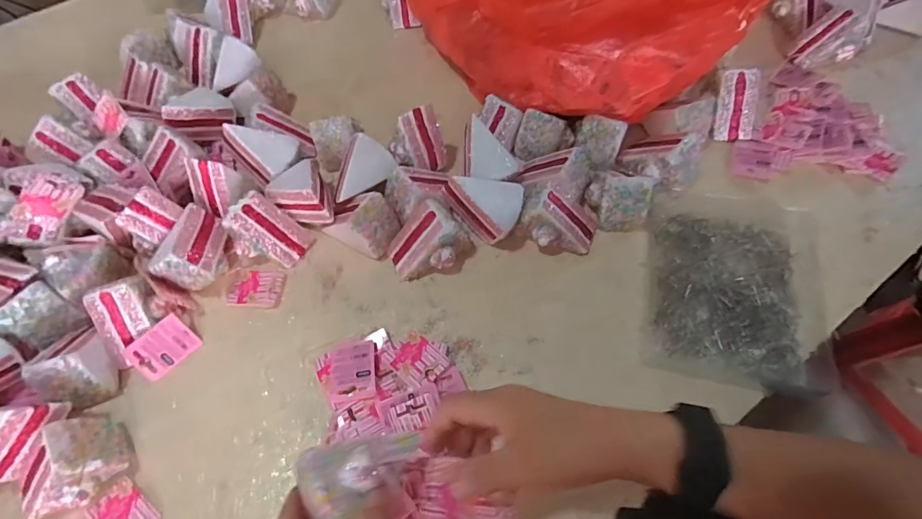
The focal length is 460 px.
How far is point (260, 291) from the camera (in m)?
0.537
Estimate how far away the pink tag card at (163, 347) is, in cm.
50.1
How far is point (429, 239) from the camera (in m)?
0.497
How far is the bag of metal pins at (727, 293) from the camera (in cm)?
50.9
